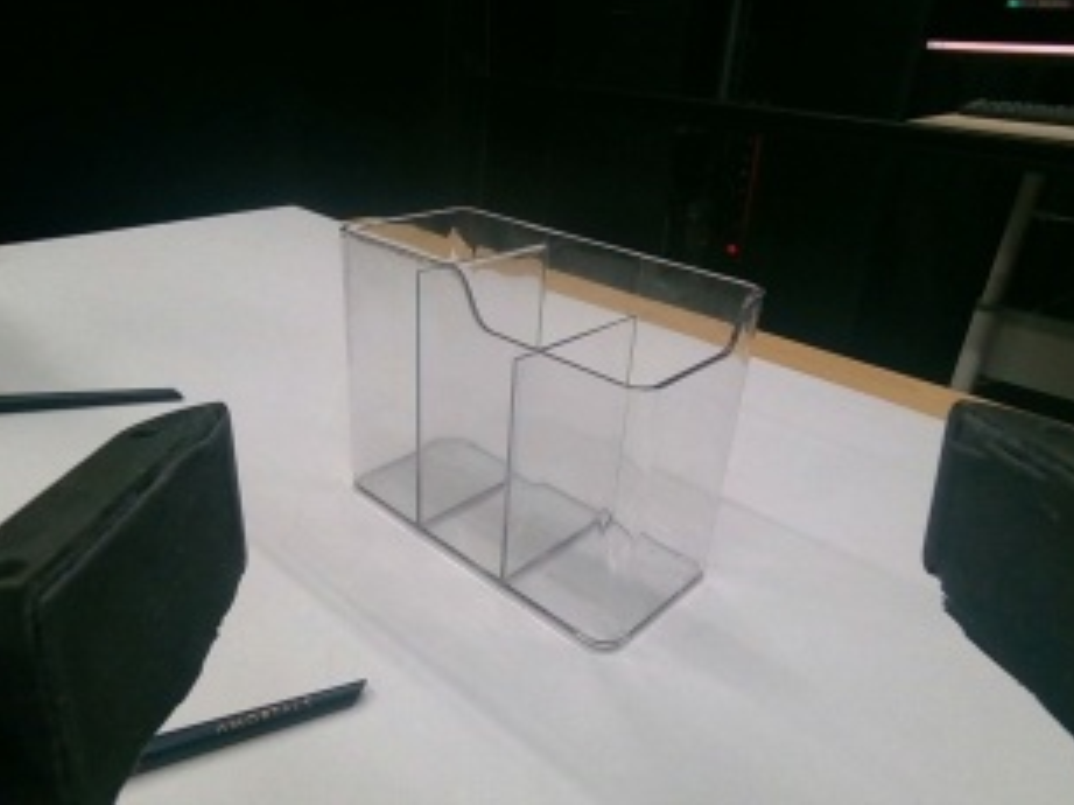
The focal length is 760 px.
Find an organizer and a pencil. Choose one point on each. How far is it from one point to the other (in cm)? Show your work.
Organizer: at (512, 428), depth ≈ 21.9 cm
Pencil: at (229, 729), depth ≈ 18.7 cm
Offset across the image ≈ 10.1 cm
Depth offset = 21.9 - 18.7 = 3.2 cm
Total distance = sqrt(offset across the image^2 + depth offset^2) = sqrt(10.1^2 + 3.2^2) = 10.6 cm
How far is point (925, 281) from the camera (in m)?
1.90
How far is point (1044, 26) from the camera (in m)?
1.31
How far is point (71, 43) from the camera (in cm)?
105.3
